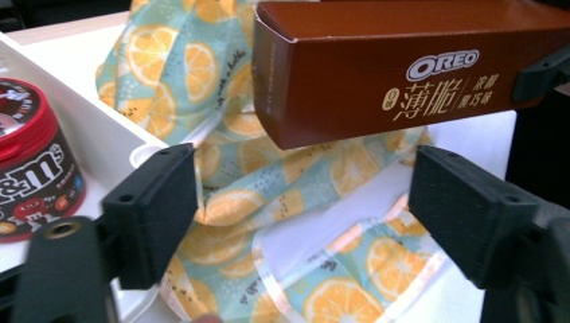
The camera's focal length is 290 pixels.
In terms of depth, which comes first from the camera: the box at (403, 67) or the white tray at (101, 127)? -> box
